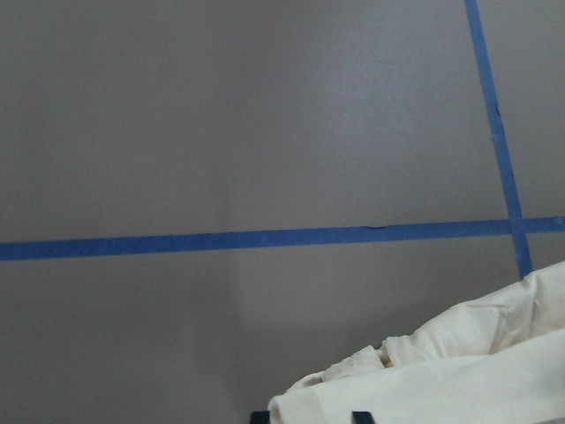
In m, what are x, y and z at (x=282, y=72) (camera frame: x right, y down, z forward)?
(-0.001, -0.094, 0.272)

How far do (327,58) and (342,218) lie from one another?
111 millimetres

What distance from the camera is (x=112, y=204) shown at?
0.787 feet

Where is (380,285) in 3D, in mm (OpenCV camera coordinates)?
(59, 43, 248)

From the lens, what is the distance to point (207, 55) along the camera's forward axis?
26.9 centimetres

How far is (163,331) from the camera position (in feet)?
0.747

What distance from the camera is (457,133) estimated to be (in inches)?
10.93

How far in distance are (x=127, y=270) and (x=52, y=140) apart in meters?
0.091

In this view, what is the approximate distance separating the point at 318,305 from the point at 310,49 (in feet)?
0.555

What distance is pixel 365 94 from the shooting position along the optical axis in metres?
0.276

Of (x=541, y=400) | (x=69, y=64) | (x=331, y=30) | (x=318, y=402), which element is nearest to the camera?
(x=318, y=402)

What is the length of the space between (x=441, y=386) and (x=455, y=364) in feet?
0.051

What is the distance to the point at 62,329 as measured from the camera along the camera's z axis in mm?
222

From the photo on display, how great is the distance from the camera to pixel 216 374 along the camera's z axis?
8.90 inches

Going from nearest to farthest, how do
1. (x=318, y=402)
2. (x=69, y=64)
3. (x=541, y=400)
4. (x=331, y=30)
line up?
(x=318, y=402), (x=541, y=400), (x=69, y=64), (x=331, y=30)

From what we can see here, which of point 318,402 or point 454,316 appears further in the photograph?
point 454,316

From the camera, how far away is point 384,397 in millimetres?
205

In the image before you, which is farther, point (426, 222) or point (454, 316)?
point (426, 222)

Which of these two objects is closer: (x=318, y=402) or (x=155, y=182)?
(x=318, y=402)

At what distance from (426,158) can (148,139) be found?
178 millimetres

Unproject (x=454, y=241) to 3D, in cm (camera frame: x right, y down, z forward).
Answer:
(10.9, 1.7, 26.0)

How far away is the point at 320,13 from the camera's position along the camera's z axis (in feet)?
0.938

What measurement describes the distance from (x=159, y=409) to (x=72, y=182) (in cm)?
13.7
